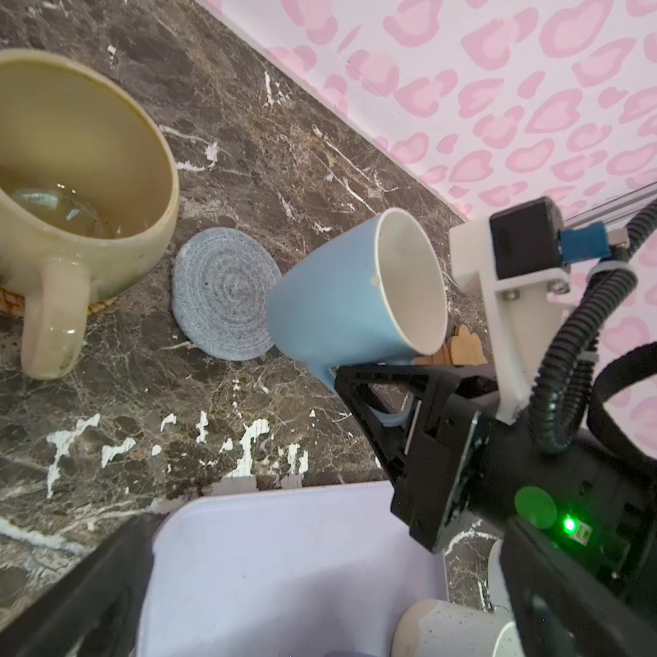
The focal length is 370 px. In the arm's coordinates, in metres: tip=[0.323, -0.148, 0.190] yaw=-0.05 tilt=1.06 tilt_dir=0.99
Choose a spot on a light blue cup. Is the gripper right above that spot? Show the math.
Light blue cup: pixel (345, 303)
Going straight down, the gripper lands at: (113, 511)
Gap right in the image ≈ 0.061 m
Gap up in the image ≈ 0.098 m
Image right, in the arm's axes = (cos(yaw), sin(yaw)) = (cos(-0.05), sin(-0.05)) = (0.999, -0.050)
Image up, in the arm's axes = (-sin(yaw), cos(yaw)) = (0.050, 0.999)
Move = gap right × image right + gap up × image up = 0.061 × (0.999, -0.050) + 0.098 × (0.050, 0.999) = (0.066, 0.095) m
Target = tip + move = (0.323, -0.148) + (0.066, 0.095) = (0.389, -0.053) m
Length of the move = √(0.066² + 0.095²) = 0.116 m
Lined up (within 0.02 m)? 0.116 ≥ 0.02, so no
